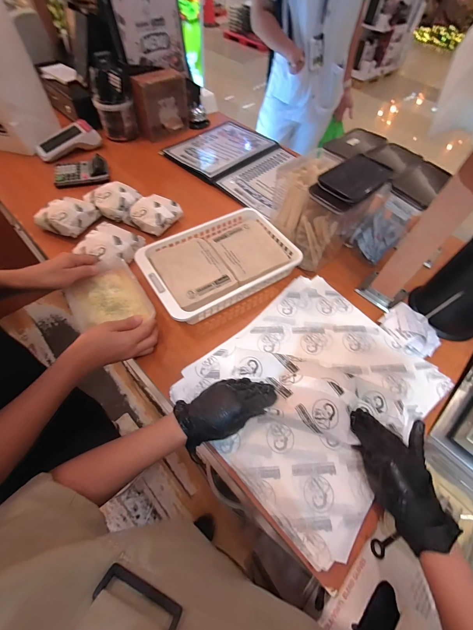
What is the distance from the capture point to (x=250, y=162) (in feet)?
2.65

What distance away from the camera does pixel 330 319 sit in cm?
52.2

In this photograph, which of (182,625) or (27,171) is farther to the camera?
(27,171)

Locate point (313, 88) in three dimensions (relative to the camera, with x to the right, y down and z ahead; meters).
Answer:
(0.362, -1.070, 1.268)

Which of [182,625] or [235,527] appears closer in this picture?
[182,625]

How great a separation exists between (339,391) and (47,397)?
16.07 inches

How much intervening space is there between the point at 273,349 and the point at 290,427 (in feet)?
0.44

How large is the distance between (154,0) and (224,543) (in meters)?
1.80

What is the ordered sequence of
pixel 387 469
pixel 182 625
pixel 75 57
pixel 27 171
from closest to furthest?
pixel 182 625
pixel 387 469
pixel 27 171
pixel 75 57

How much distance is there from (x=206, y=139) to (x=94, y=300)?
69.9 centimetres

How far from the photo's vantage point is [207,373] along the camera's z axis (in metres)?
0.45

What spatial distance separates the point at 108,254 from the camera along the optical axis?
539 millimetres

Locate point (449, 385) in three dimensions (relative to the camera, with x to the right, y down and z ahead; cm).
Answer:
(35.8, 11.9, 45.2)

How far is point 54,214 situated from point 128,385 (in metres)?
0.95

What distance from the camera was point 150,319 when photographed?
0.45 meters

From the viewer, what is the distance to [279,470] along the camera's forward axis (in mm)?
377

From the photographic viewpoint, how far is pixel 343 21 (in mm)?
1128

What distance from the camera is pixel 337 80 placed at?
1288 millimetres

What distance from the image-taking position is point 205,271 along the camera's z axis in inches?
21.14

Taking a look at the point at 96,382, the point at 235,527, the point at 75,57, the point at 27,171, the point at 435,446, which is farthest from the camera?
the point at 96,382

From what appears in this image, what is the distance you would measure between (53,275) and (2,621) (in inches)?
16.36

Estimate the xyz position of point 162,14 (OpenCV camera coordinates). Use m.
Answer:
(-0.215, -0.874, 0.781)

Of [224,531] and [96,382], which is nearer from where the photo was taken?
[224,531]
